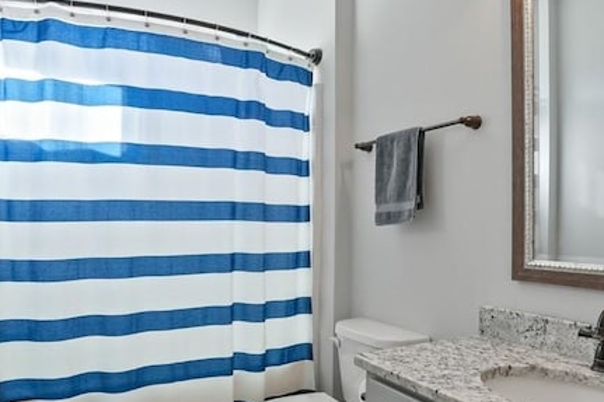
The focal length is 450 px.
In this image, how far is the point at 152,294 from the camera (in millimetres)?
1855

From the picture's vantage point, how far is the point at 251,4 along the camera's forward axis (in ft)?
9.67

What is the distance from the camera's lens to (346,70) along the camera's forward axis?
87.1 inches

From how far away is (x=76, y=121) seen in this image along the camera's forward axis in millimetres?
1755

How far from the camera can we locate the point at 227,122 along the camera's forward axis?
2048 mm

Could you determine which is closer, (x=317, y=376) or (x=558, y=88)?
(x=558, y=88)

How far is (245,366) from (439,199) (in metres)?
1.15

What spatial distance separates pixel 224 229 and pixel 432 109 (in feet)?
3.30

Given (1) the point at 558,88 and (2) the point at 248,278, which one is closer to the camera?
(1) the point at 558,88

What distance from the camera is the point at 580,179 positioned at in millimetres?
1282

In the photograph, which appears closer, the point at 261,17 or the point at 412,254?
the point at 412,254

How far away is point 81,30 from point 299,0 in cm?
123

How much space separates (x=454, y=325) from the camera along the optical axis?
1.60 metres

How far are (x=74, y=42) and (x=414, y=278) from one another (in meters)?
1.64

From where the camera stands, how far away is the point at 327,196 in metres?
2.25

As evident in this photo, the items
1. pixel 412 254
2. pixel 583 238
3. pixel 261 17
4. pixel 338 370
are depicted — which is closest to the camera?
pixel 583 238

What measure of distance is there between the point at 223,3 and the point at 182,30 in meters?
1.02

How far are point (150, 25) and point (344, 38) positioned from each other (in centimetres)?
90

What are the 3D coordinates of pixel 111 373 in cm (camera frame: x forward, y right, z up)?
(177, -78, -70)

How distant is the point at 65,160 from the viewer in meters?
1.73

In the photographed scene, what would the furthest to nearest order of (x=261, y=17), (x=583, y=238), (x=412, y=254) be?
(x=261, y=17)
(x=412, y=254)
(x=583, y=238)

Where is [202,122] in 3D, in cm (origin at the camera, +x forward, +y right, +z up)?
(199, -45, 35)

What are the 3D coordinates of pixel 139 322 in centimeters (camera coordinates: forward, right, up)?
(182, -68, -51)
